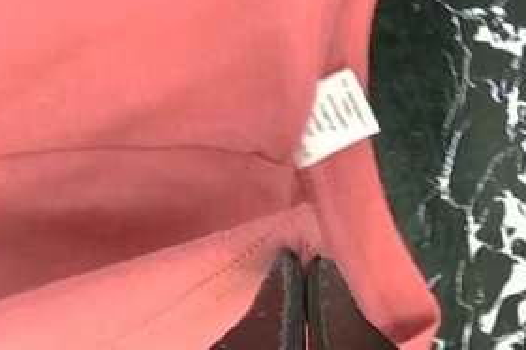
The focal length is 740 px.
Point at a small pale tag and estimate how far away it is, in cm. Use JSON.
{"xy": [340, 113], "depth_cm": 27.0}
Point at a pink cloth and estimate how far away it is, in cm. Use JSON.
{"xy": [8, 98], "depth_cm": 25.1}
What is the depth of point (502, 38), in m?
0.283
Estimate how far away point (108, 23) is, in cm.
25.2
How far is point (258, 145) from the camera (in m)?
0.259
